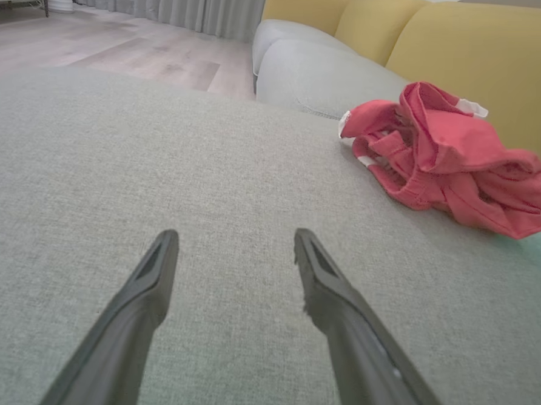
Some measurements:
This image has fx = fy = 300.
- range to the spot at pixel (239, 67): 228.5 cm
- depth at the yellow backrest at (484, 51): 97.8 cm
- extra camera distance the spot at pixel (41, 34) compared to the spot at pixel (436, 65): 55.7 cm
- depth reading for the garment at (444, 159): 23.4 cm
- which nearer the spot at pixel (480, 313) or the spot at pixel (527, 260): the spot at pixel (480, 313)
- the spot at pixel (454, 371) camera range: 17.0 cm
- distance camera to the spot at pixel (486, 160): 23.8 cm
- est. distance the yellow backrest at (484, 51) to the garment at (444, 159): 100.8 cm
